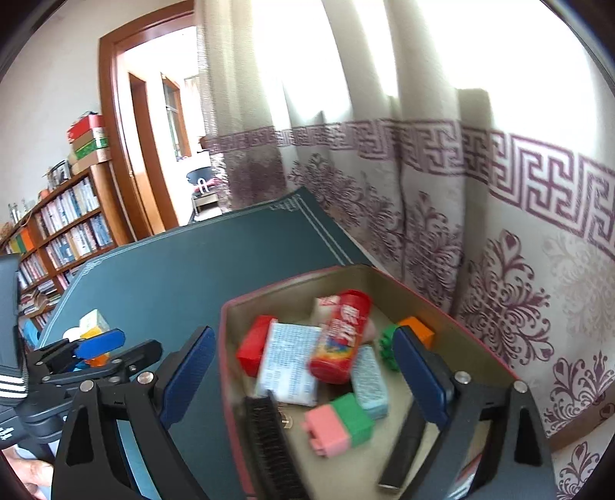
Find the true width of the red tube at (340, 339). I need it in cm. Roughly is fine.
Something like 3 centimetres.
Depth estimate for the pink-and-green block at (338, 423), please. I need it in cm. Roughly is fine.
13 centimetres, roughly.
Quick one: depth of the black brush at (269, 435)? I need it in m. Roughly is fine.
That's 0.13 metres.
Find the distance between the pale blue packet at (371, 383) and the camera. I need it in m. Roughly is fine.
Roughly 0.16 metres.
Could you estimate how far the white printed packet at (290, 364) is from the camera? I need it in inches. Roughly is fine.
7 inches.
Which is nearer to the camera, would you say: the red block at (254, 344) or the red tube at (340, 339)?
The red tube sits closer.
